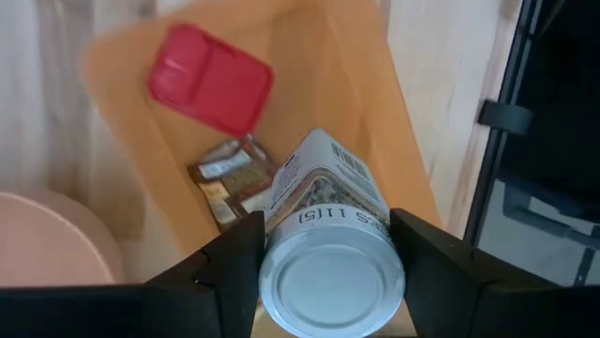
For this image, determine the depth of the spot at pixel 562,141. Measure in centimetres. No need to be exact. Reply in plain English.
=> Maybe 34 centimeters.
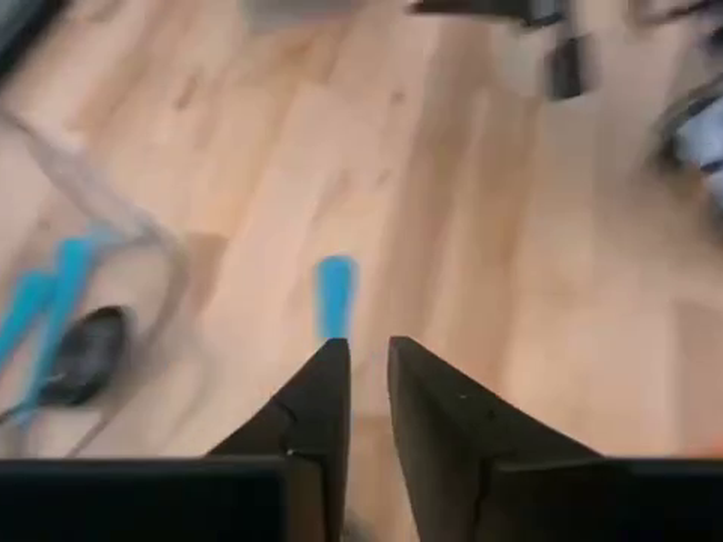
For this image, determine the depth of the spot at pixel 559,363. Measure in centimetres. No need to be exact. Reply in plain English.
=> Maybe 28 centimeters.
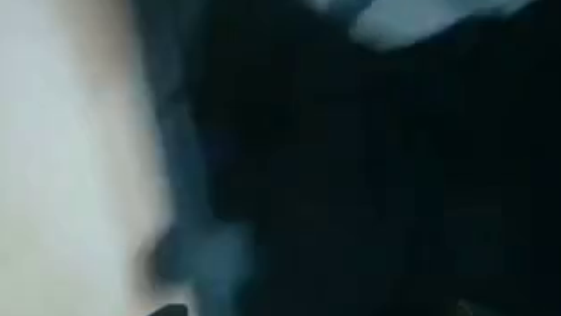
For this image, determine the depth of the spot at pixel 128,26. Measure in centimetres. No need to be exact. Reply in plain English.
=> Maybe 29 centimeters.
